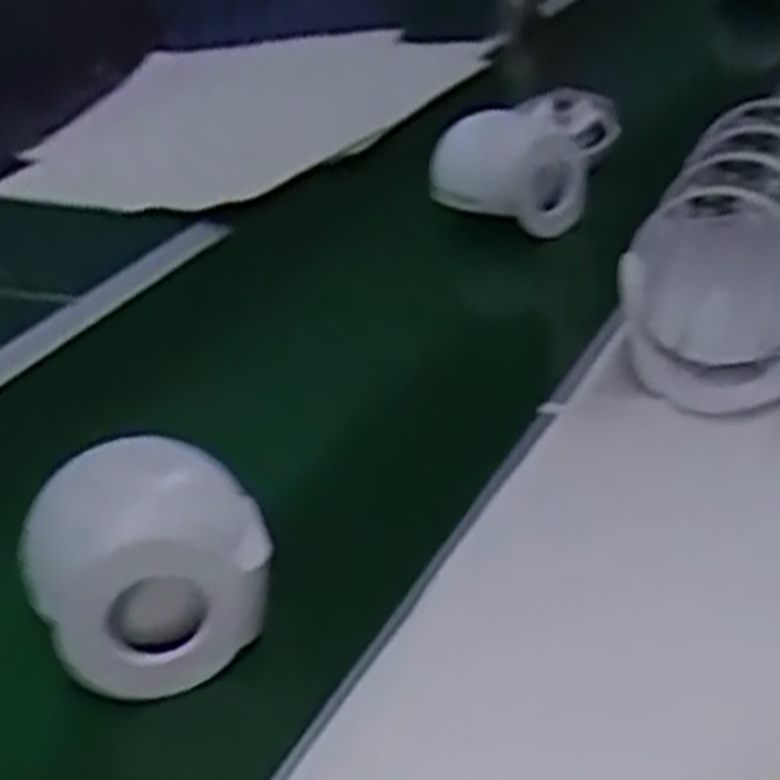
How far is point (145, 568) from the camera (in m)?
0.51
